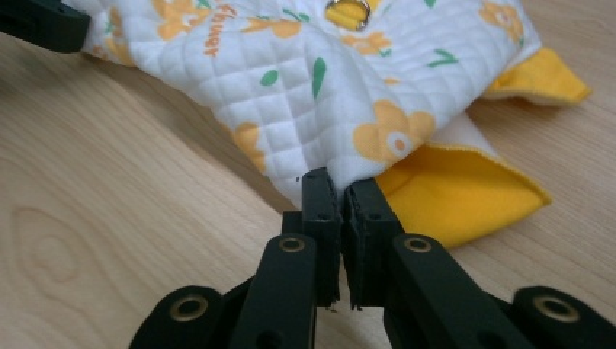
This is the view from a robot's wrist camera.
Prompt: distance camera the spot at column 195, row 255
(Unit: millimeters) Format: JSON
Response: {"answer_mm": 124}

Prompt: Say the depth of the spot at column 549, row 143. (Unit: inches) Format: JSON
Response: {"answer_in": 5.8}

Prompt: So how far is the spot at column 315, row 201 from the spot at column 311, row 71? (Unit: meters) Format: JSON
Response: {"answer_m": 0.051}

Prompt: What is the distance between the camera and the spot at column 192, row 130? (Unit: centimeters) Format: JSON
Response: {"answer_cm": 15.5}

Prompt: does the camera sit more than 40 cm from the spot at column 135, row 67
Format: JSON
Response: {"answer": false}

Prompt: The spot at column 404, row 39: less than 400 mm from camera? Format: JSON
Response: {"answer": true}

